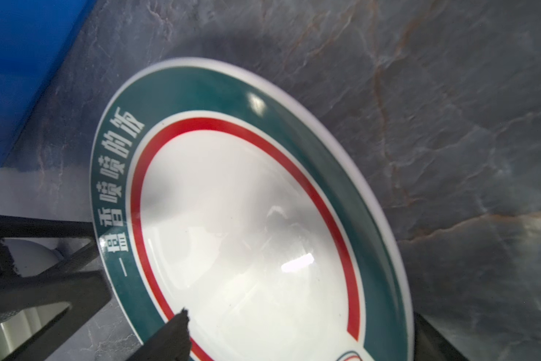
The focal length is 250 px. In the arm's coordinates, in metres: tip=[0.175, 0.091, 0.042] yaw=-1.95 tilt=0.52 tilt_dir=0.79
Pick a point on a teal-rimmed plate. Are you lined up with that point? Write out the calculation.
Teal-rimmed plate: pixel (242, 230)
Going straight down, the gripper lands at: (318, 289)
Offset right in the picture: about -0.045 m
Offset up in the picture: about 0.018 m
Picture right, in the arm's axes = (cos(yaw), sin(yaw)) = (cos(-1.95), sin(-1.95)) = (-0.370, -0.929)
Picture up, in the arm's axes = (-sin(yaw), cos(yaw)) = (0.929, -0.370)
Move = offset right * picture right + offset up * picture up = -0.045 * (-0.370, -0.929) + 0.018 * (0.929, -0.370) = (0.033, 0.035) m
Goal = tip + move = (0.175, 0.091) + (0.033, 0.035) = (0.208, 0.126) m
Distance to move = sqrt(0.033^2 + 0.035^2) = 0.048 m
Lined up (within 0.02 m)? 0.048 >= 0.02, so no
